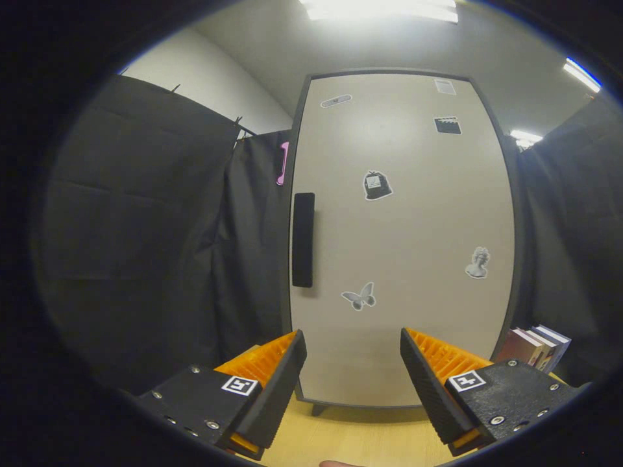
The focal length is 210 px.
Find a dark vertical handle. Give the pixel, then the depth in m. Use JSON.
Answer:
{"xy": [303, 239], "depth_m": 0.273}

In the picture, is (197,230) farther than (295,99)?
No

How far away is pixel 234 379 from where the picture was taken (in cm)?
6.9

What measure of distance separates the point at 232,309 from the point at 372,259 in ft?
3.297

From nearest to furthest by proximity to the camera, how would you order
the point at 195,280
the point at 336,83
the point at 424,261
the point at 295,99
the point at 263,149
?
the point at 424,261, the point at 336,83, the point at 195,280, the point at 263,149, the point at 295,99

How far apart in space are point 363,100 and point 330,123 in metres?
0.076

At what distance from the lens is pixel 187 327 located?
831 millimetres

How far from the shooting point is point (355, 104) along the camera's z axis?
0.286 meters

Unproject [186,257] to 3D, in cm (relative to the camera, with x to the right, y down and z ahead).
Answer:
(-64.6, 12.9, 94.8)

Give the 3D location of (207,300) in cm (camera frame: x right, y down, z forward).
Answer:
(-57.4, 39.1, 99.1)

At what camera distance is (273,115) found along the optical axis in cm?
238.6

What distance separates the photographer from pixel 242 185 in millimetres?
1238

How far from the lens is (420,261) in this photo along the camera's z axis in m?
0.235

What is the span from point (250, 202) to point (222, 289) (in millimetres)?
573

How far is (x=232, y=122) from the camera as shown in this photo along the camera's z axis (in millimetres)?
1306

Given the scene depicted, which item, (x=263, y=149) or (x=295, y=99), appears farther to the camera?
(x=295, y=99)

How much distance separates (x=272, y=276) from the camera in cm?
105.8

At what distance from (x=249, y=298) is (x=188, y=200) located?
2.209 ft
